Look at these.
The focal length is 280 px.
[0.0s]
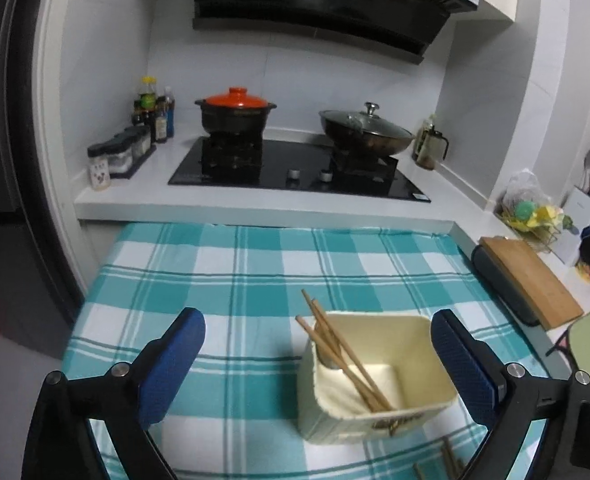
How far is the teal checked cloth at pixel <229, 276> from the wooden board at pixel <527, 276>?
Best guess: 66.2 cm.
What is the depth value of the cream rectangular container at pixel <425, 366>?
Close to 30.0 cm.
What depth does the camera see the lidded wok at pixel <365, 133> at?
The lidded wok at pixel <365, 133> sits about 70.2 cm away.
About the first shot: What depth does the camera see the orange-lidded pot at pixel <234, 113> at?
Its depth is about 68.1 cm.
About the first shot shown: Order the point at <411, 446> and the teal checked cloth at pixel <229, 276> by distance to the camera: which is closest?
Should be the point at <411, 446>.
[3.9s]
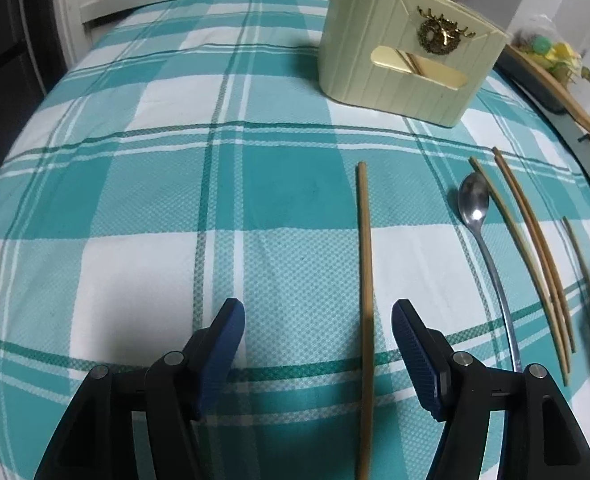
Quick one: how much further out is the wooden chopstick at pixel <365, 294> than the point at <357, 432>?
My estimate is 3.5 cm.
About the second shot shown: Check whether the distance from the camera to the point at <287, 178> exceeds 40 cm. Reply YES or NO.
NO
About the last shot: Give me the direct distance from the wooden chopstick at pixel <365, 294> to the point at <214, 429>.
approx 10.4 cm
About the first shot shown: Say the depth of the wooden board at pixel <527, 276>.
Depth: 46.9 cm.
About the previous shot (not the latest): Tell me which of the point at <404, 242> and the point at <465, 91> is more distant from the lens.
The point at <465, 91> is more distant.
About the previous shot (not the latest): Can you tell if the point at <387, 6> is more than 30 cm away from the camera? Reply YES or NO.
YES
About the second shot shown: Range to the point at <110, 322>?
About 11.8 cm.
